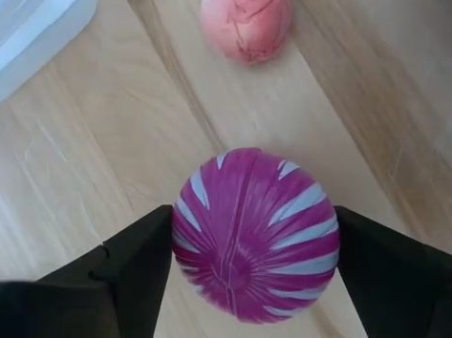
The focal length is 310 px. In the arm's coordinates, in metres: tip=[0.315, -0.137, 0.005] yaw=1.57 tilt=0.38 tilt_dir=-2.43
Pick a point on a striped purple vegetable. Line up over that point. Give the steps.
Striped purple vegetable: pixel (256, 238)
Spot straight below the gripper: (256, 222)
Error right in the image: about 0.004 m
Error up in the image: about 0.001 m
Image right, in the arm's axes = (cos(yaw), sin(yaw)) = (cos(1.57), sin(1.57)) = (0.001, 1.000)
Image up, in the arm's axes = (-sin(yaw), cos(yaw)) = (-1.000, 0.001)
Move = error right * image right + error up * image up = 0.004 * (0.001, 1.000) + 0.001 * (-1.000, 0.001) = (-0.001, 0.004) m
New position = tip + move = (0.315, -0.137) + (-0.001, 0.004) = (0.314, -0.133) m
Length of the move = sqrt((-0.001)^2 + 0.004^2) = 0.004 m
Lined up already (within 0.02 m)? 0.004 < 0.02, so yes
